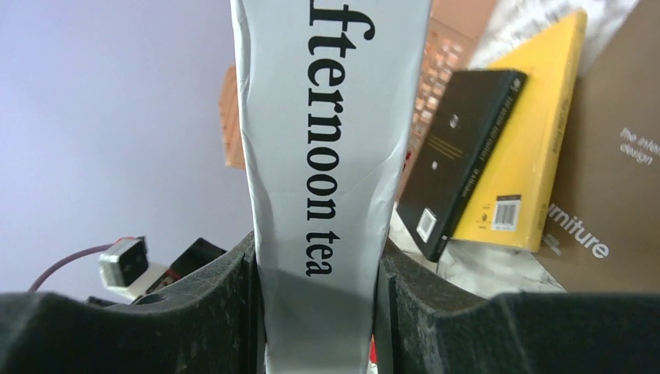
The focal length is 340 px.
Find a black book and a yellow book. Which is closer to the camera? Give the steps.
Black book: pixel (479, 97), depth ≈ 36.8 cm
Yellow book: pixel (503, 220), depth ≈ 30.4 cm
Depths: 30.4 < 36.8
Answer: yellow book
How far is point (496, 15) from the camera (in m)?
0.44
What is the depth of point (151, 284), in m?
0.39
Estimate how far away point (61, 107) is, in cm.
61.1
